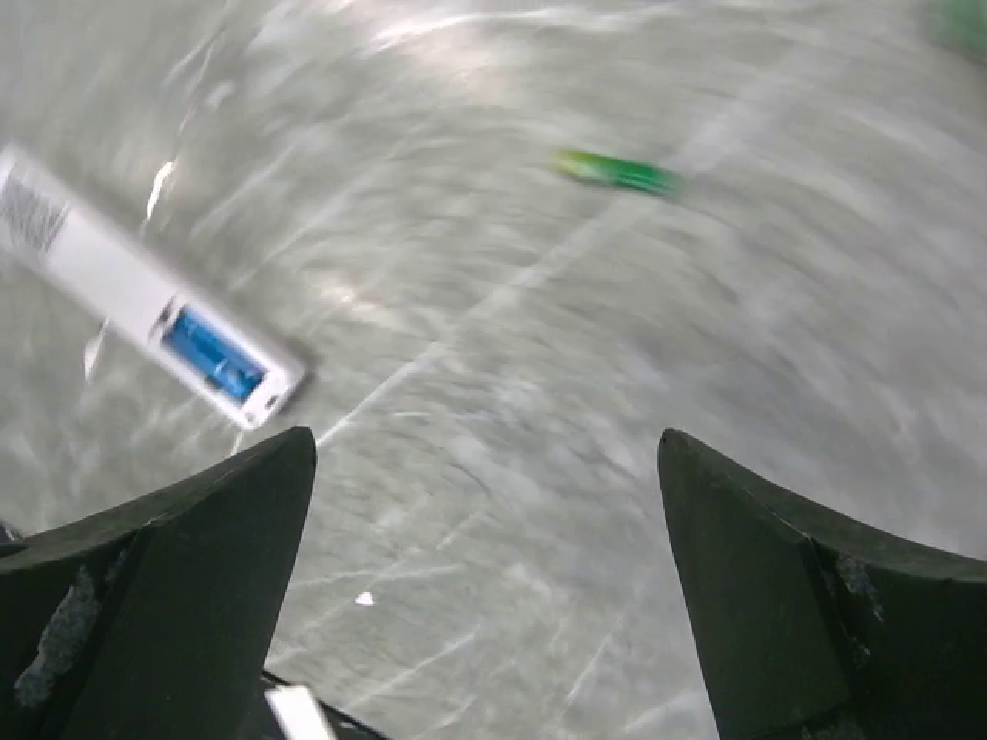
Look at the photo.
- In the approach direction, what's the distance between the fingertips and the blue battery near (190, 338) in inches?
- 3.7 inches
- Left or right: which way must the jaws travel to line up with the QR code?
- left
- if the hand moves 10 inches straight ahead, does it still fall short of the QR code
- no
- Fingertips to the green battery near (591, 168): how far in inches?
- 5.4 inches
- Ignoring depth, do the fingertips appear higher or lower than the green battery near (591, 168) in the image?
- lower
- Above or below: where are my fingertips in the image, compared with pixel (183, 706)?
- above
